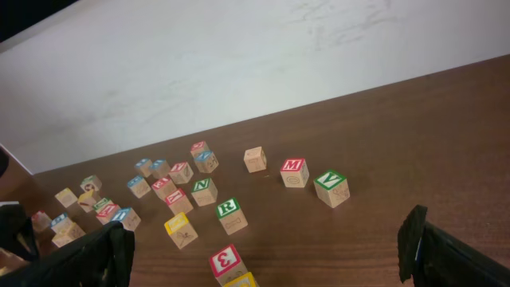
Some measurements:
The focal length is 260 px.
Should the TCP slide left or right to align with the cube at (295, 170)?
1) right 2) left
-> 1) right
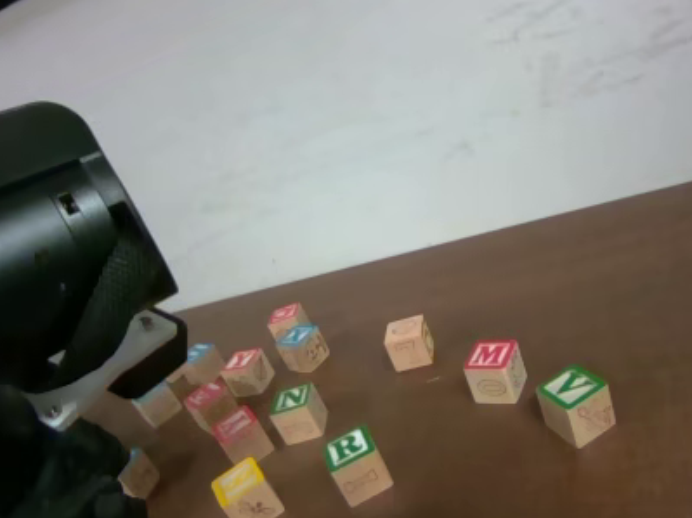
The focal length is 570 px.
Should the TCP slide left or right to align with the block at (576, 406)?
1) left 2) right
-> 2) right
